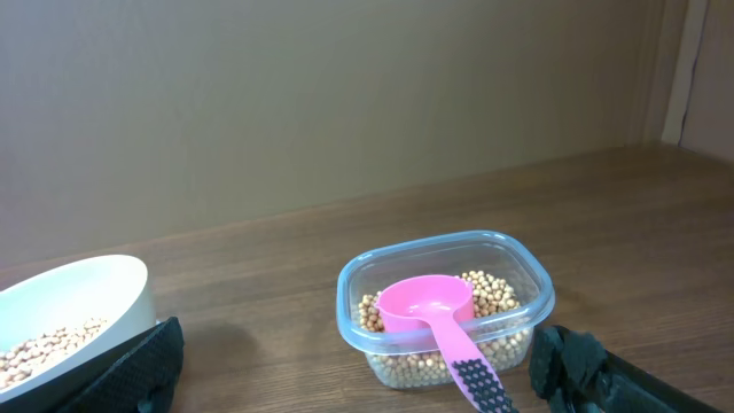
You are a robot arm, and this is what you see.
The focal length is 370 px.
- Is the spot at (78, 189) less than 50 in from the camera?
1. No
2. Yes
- 2
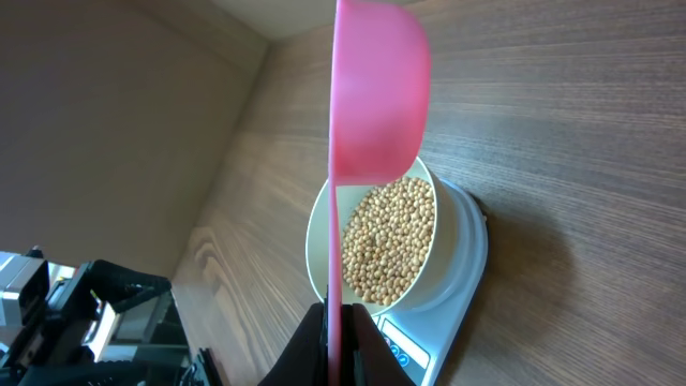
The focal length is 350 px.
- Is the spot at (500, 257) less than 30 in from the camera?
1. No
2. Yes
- 2
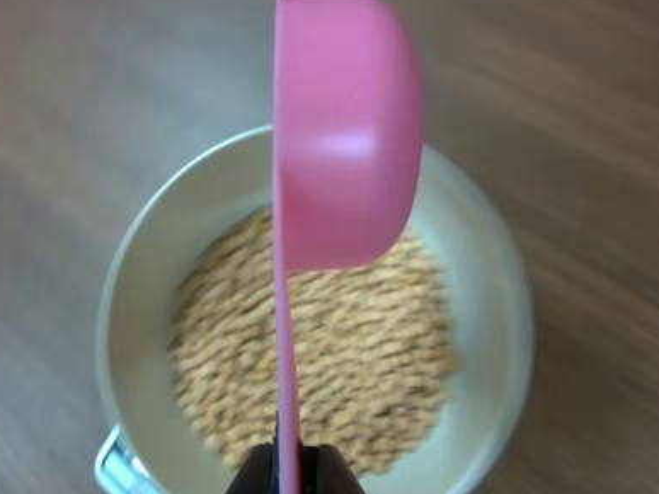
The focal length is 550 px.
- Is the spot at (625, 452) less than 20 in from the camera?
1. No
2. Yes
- 2
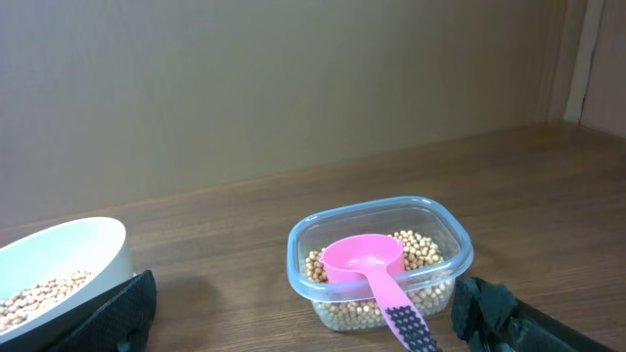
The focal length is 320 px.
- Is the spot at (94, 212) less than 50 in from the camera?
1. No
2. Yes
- 2
